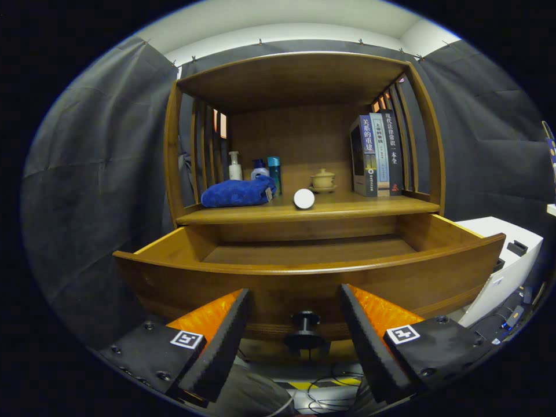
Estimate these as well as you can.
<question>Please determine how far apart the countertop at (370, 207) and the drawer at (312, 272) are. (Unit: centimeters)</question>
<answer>23.9 centimeters</answer>
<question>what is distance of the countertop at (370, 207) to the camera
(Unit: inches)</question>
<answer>12.6 inches</answer>
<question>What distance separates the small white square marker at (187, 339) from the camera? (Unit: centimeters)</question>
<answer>6.4 centimeters</answer>
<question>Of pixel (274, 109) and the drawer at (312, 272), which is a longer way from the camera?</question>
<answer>Pixel (274, 109)</answer>
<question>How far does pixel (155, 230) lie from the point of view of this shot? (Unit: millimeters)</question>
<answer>947 millimeters</answer>
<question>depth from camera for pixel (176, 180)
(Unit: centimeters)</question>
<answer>38.0 centimeters</answer>
